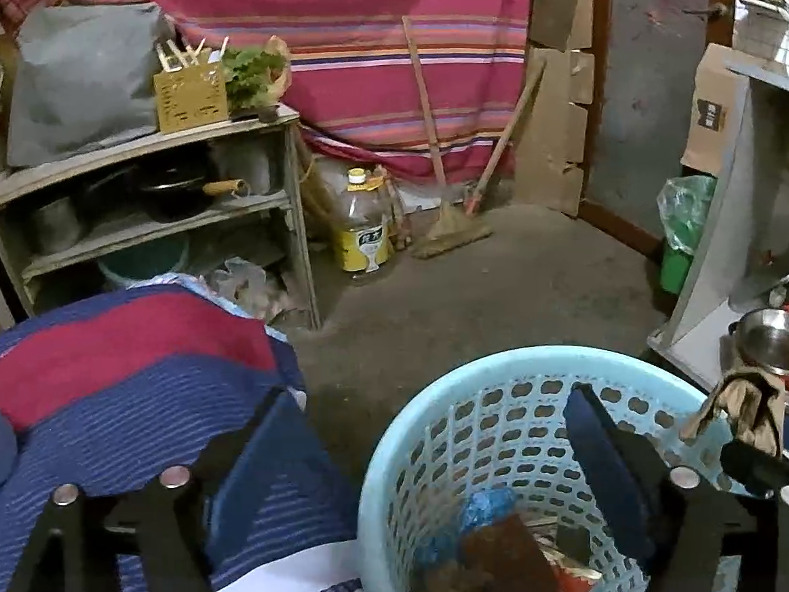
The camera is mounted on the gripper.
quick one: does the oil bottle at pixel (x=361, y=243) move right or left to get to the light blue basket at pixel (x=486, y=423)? right
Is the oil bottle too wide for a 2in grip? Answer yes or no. yes
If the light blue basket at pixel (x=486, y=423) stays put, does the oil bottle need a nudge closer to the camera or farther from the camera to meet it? closer
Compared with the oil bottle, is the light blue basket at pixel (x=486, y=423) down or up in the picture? down
